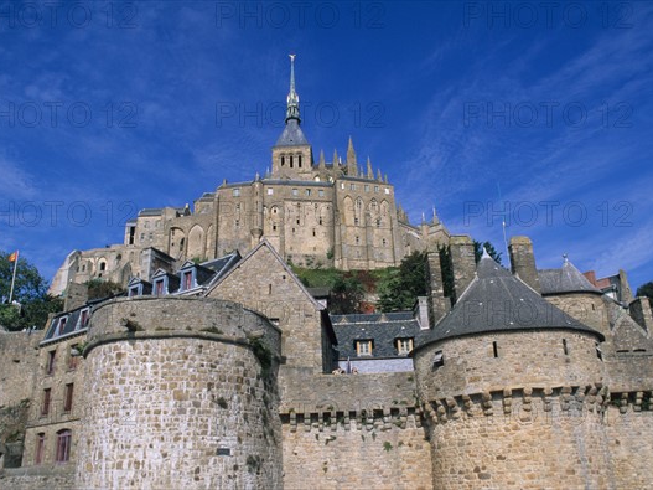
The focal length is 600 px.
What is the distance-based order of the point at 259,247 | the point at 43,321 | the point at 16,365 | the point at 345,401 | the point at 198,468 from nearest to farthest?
the point at 198,468, the point at 345,401, the point at 259,247, the point at 16,365, the point at 43,321

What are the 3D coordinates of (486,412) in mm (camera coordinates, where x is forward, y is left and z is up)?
(16610, -4464, -4671)

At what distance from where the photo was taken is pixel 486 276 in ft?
64.8

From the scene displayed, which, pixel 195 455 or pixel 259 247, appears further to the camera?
pixel 259 247

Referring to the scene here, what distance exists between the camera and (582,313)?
24952 millimetres

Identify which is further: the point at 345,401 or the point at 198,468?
the point at 345,401

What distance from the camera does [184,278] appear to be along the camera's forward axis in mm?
28829

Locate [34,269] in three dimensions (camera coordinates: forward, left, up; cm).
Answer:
(6652, 3223, -274)

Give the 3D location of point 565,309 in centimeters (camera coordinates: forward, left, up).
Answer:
(2512, -1012, -273)

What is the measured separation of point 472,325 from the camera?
57.0ft

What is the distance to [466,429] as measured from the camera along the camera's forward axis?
16931 mm

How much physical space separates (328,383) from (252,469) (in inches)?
159

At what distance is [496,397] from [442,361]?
187 centimetres

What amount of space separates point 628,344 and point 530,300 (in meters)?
8.80

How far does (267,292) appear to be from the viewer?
23.6 meters

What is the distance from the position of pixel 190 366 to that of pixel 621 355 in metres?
13.7

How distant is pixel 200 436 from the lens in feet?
52.5

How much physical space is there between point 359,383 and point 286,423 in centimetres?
271

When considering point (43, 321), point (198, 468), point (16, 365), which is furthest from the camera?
point (43, 321)

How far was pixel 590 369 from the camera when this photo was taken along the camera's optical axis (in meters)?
17.1

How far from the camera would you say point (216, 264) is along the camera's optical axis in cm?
3227

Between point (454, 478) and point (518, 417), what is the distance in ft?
8.60
